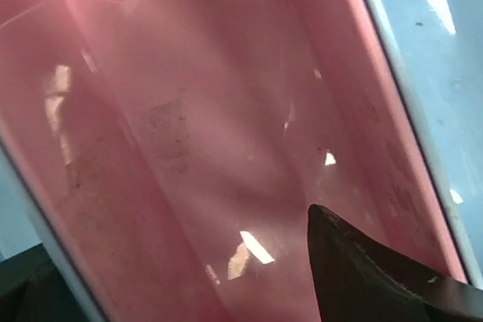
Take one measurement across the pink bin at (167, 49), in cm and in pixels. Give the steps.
Real size ≈ 7.3 cm
Edges: (48, 221), (376, 34)
Apparent size = √((376 - 48)² + (221 - 34)²) = 378 px
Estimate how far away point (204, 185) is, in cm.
16.2
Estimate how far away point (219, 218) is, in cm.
16.4
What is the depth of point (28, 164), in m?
0.09
